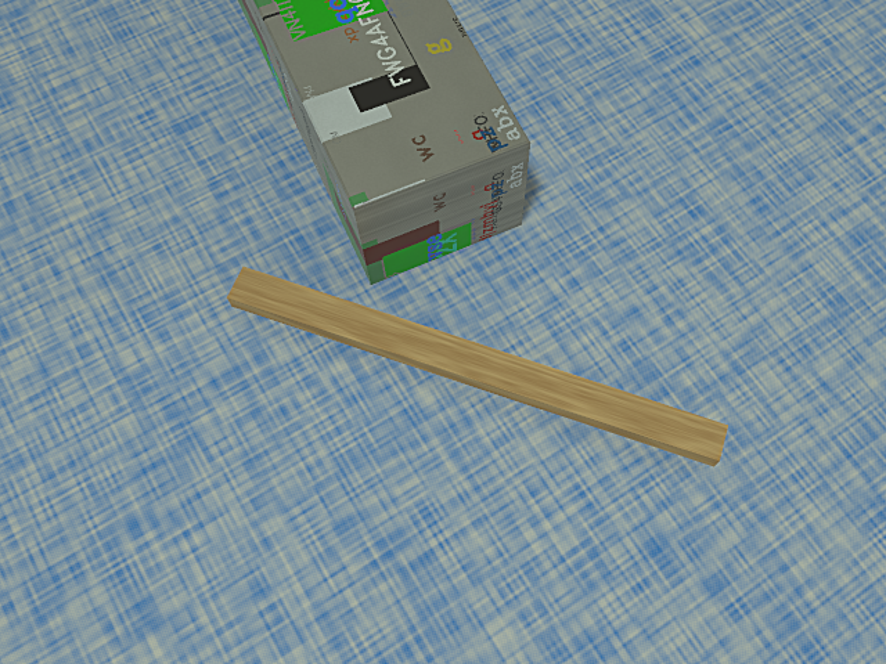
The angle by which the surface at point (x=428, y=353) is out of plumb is 90°.
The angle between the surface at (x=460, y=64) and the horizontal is 0°.
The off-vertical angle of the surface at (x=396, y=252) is 0°.
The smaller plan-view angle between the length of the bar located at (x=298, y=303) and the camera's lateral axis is 20°.
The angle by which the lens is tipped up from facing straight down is 23°.
